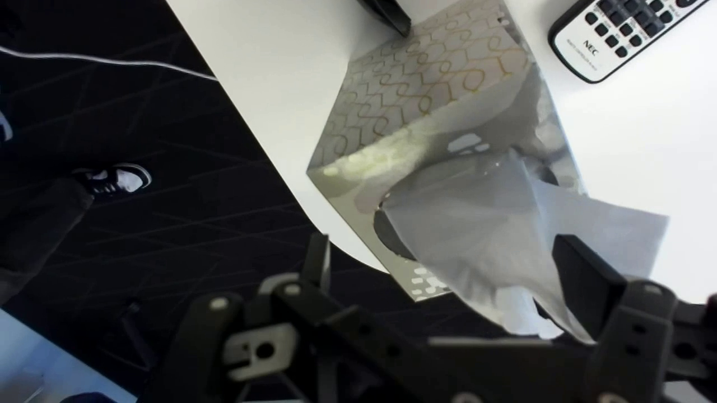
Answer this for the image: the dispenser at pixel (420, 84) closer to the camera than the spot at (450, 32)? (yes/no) yes
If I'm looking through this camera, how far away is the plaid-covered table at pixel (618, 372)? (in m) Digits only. plaid-covered table not found
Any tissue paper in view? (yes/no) yes
